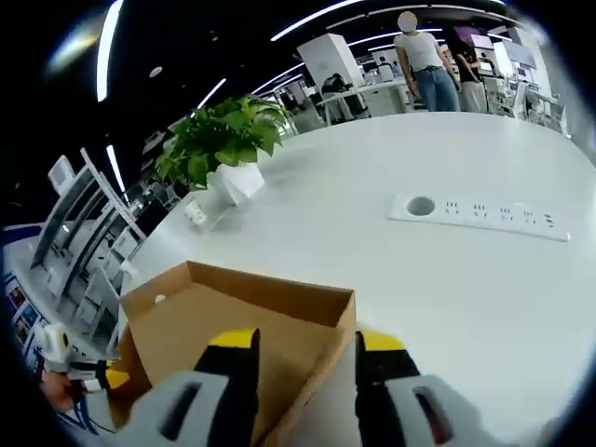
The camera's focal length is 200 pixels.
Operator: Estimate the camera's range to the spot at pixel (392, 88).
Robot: 1.924 m.
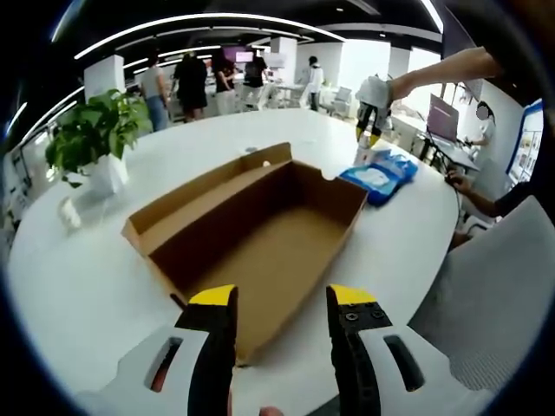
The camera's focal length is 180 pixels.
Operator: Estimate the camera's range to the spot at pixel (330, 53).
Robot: 4.103 m.
